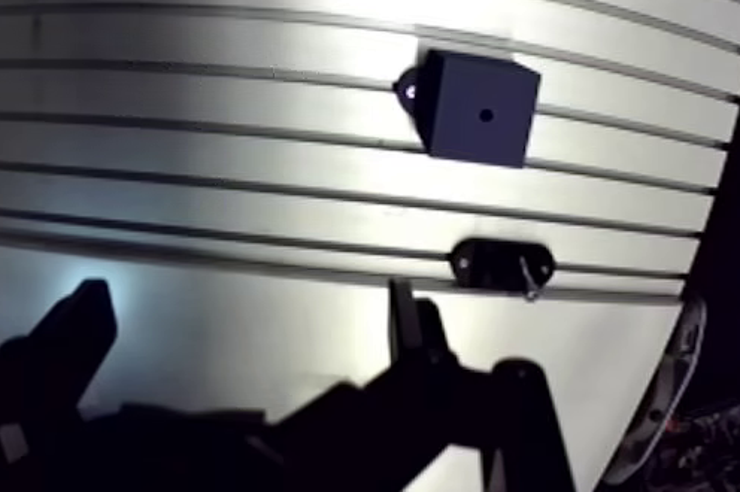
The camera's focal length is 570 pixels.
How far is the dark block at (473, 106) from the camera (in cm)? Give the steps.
Real span ~ 7.7 cm
Edge pixels: (465, 160), (481, 56)
Apparent span = sqrt((481 - 465)**2 + (160 - 56)**2) = 105 px
Distance from the camera = focal length * real span / apparent span = 570 * 7.7 / 105 = 41.8 cm
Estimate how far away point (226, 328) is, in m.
0.542
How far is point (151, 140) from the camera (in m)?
0.476
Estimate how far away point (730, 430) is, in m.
1.791
